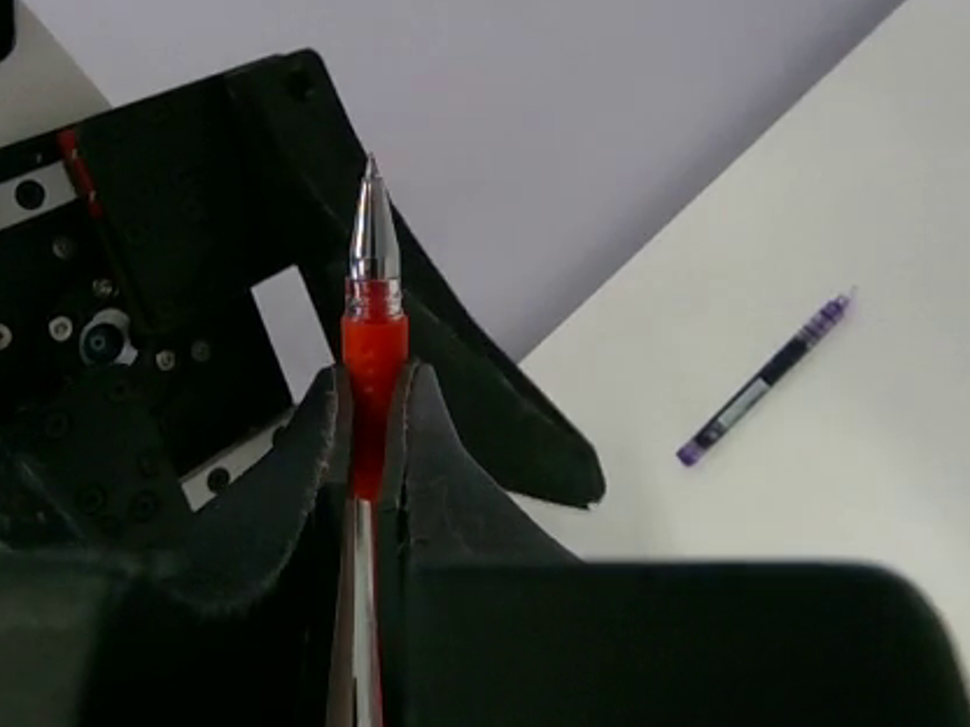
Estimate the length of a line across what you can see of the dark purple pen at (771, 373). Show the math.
Actual size ≈ 11.7 cm
Edges: (682, 463), (850, 295)
Size in the image = √((850 - 682)² + (463 - 295)²) = 238 px
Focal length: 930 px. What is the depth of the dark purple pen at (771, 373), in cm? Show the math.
Depth = focal length × actual size / size in the image = 930 × 11.7 / 238 = 45.7 cm
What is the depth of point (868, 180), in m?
0.494
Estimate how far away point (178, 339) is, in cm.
20.6
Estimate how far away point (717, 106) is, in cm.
61.9
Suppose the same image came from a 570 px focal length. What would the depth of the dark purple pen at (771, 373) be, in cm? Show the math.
Depth = focal length × actual size / size in the image = 570 × 11.7 / 238 = 28.0 cm
